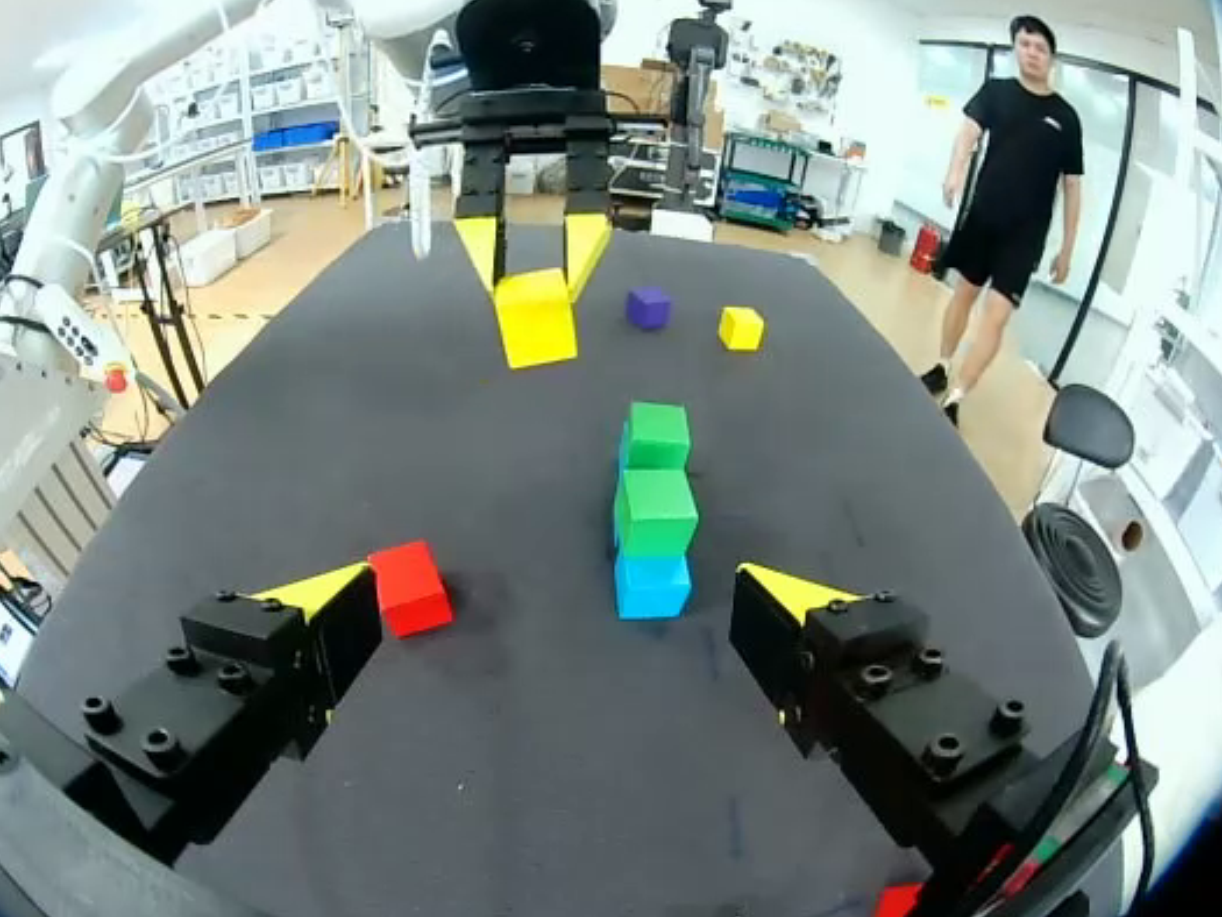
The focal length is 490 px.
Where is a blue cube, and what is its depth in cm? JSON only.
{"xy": [655, 589], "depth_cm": 20.8}
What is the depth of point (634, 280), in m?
0.55
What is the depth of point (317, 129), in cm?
339.6
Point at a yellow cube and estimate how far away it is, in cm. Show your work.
Pixel: (536, 317)
Opposite edges: (527, 272), (543, 364)
Apparent span = sqrt((543 - 527)**2 + (364 - 272)**2) = 93 px
Real span ~ 4.1 cm
Distance from the camera = focal length * real span / apparent span = 490 * 4.1 / 93 = 21.6 cm
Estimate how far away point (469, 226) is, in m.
0.21
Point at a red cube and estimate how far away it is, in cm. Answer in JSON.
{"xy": [410, 592], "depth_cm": 19.1}
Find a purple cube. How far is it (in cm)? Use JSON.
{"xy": [648, 306], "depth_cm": 43.8}
